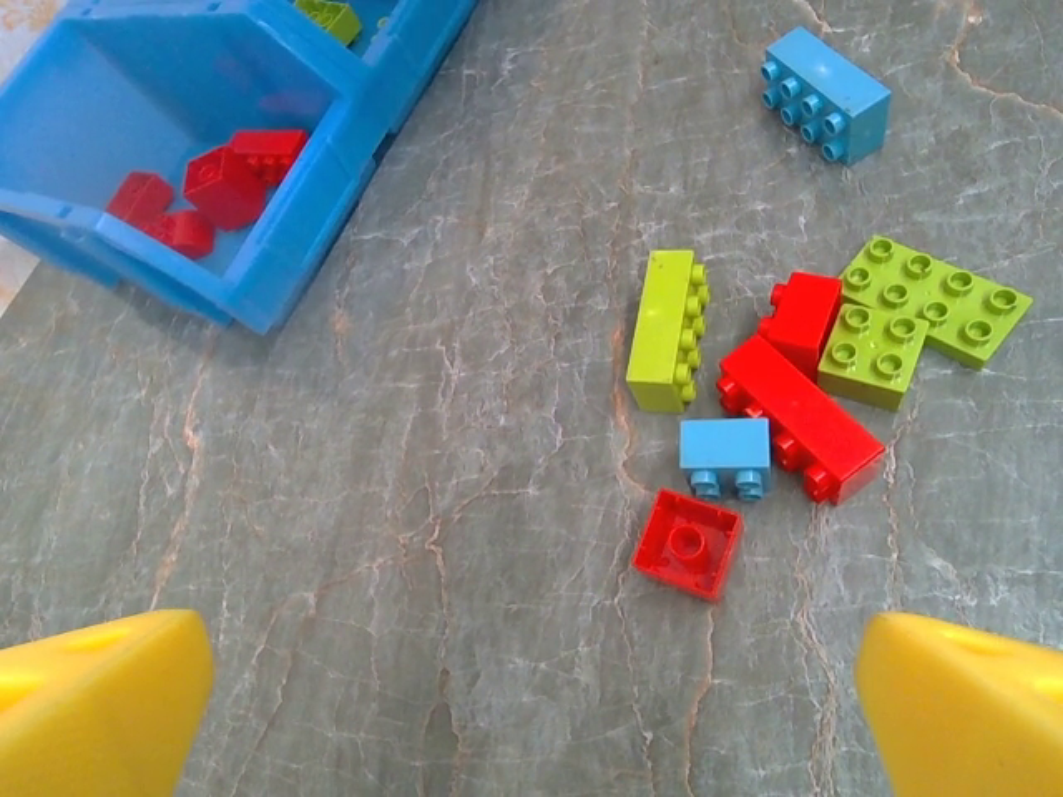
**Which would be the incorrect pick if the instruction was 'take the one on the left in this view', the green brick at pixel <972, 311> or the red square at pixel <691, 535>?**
The green brick

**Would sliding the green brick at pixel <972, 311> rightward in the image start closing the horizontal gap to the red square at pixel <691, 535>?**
No

